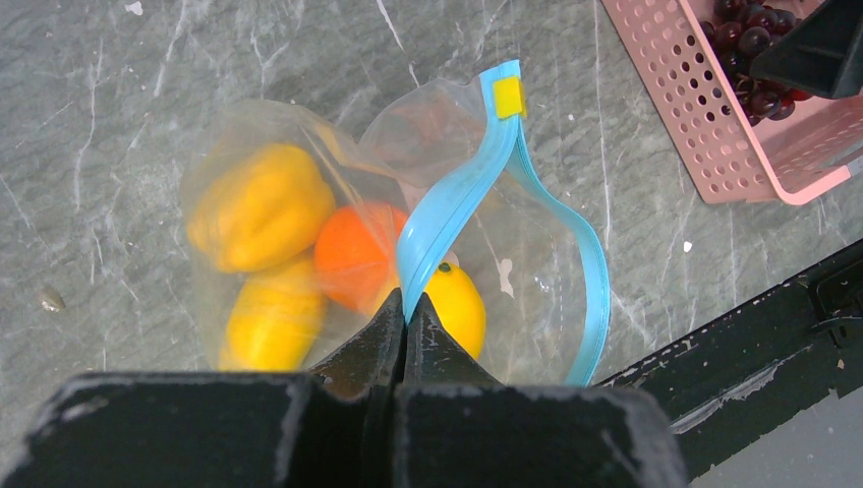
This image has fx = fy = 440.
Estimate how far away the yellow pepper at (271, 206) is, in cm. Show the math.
Real size: about 8.8 cm
Opposite edges: (202, 253), (320, 174)
Apparent size = sqrt((320 - 202)^2 + (253 - 174)^2) = 142 px
Distance = focal length * real size / apparent size = 440 * 8.8 / 142 = 27.3 cm
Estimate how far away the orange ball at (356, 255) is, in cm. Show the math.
Real size: about 7.0 cm
Opposite edges: (348, 308), (365, 203)
Apparent size = sqrt((365 - 348)^2 + (308 - 203)^2) = 106 px
Distance = focal length * real size / apparent size = 440 * 7.0 / 106 = 29.1 cm
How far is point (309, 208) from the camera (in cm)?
28.1
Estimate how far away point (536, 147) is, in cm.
38.2
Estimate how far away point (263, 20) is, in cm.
34.9
